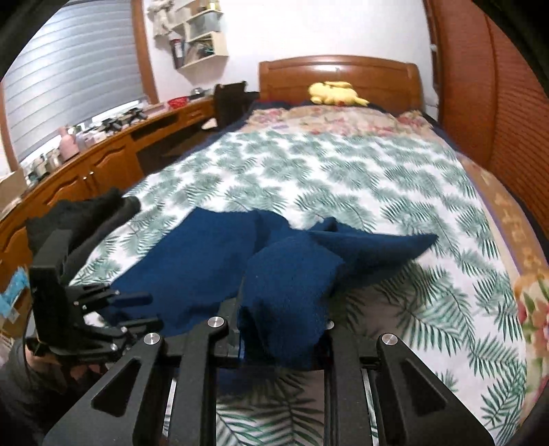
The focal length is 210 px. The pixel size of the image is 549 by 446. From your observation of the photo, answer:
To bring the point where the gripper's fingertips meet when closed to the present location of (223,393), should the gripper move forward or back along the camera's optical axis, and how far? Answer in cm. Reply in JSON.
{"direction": "forward", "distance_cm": 5.3}

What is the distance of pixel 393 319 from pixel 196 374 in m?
0.276

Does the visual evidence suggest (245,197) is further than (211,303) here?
Yes

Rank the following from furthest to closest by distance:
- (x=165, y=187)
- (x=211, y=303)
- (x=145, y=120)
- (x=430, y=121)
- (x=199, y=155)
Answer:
(x=145, y=120)
(x=430, y=121)
(x=199, y=155)
(x=165, y=187)
(x=211, y=303)

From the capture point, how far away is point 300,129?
107.7cm

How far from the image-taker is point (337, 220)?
1.383 ft

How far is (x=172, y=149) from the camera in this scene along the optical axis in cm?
147.8

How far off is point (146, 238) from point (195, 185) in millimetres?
233

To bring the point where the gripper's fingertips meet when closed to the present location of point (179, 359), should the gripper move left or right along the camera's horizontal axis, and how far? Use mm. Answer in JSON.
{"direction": "left", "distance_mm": 34}

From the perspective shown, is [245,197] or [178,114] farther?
[178,114]

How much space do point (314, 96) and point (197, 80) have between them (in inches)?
55.24

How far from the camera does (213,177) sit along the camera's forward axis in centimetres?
64.9

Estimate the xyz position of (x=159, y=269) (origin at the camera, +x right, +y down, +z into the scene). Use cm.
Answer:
(-20.1, 7.6, 34.7)

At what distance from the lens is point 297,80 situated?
1492 mm

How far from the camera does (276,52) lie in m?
1.452

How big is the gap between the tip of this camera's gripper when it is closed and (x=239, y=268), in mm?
211

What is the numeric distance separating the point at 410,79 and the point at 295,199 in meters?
1.704

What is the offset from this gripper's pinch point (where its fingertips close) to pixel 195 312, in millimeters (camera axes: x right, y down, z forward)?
(-106, 84, 142)

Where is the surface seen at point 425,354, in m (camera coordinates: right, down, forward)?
(0.200, 0.161, 0.176)

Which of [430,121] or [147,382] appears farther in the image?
[430,121]

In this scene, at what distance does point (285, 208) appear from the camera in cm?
48.5

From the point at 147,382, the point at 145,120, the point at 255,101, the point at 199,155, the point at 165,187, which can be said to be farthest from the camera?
the point at 255,101

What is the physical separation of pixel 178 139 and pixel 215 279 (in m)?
1.613

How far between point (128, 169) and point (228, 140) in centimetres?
70.2

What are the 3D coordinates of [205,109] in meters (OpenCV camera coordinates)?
(-0.585, -1.099, 1.673)

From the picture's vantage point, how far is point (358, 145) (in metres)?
0.776

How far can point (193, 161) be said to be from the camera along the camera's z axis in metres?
0.826
